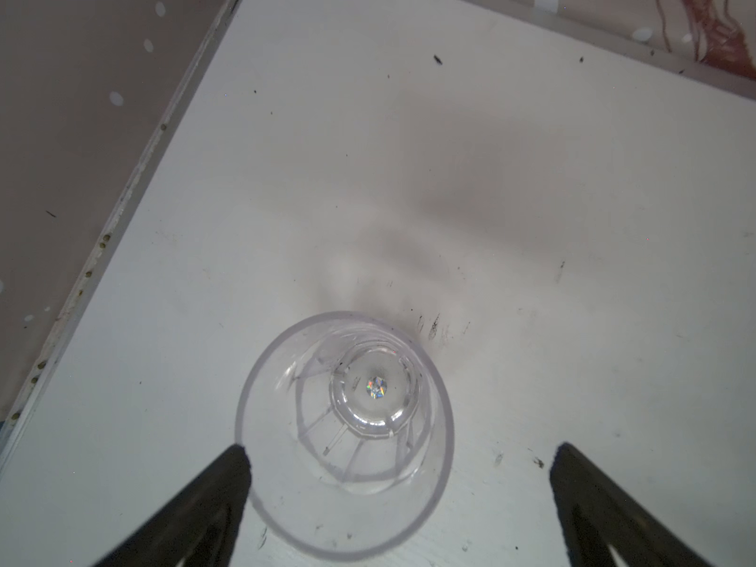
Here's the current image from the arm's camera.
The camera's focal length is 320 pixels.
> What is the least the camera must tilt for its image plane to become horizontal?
roughly 10 deg
